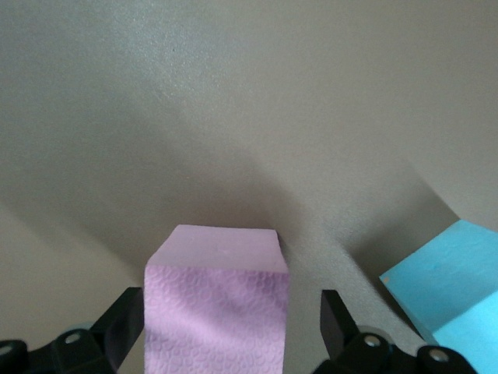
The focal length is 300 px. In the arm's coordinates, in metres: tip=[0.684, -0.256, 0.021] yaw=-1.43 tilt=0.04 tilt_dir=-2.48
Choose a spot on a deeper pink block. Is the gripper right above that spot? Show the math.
Deeper pink block: pixel (216, 280)
Where the gripper would land: (232, 304)
Offset right in the image ≈ -0.004 m
Offset up in the image ≈ 0.031 m
Image right, in the arm's axes = (cos(yaw), sin(yaw)) = (cos(-1.43), sin(-1.43)) = (0.140, -0.990)
Image up, in the arm's axes = (-sin(yaw), cos(yaw)) = (0.990, 0.140)
Move = offset right * image right + offset up * image up = -0.004 * (0.140, -0.990) + 0.031 * (0.990, 0.140) = (0.030, 0.008) m
Target = tip + move = (0.684, -0.256) + (0.030, 0.008) = (0.714, -0.248) m
Length of the move = sqrt(0.030^2 + 0.008^2) = 0.031 m
Lined up (within 0.02 m)? 0.031 >= 0.02, so no
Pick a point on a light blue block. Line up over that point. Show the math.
Light blue block: pixel (443, 284)
Where the gripper would land: (232, 304)
Offset right in the image ≈ 0.108 m
Offset up in the image ≈ 0.014 m
Image right, in the arm's axes = (cos(yaw), sin(yaw)) = (cos(-1.43), sin(-1.43)) = (0.140, -0.990)
Image up, in the arm's axes = (-sin(yaw), cos(yaw)) = (0.990, 0.140)
Move = offset right * image right + offset up * image up = 0.108 * (0.140, -0.990) + 0.014 * (0.990, 0.140) = (0.029, -0.105) m
Target = tip + move = (0.684, -0.256) + (0.029, -0.105) = (0.713, -0.361) m
Length of the move = sqrt(0.029^2 + (-0.105)^2) = 0.109 m
Lined up already (within 0.02 m)? 0.109 >= 0.02, so no
